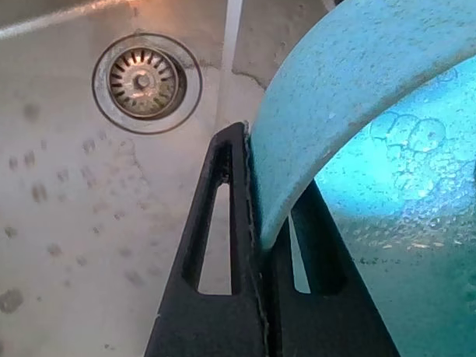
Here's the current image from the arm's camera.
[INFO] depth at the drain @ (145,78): 0.542 metres
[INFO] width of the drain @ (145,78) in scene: 0.115 metres
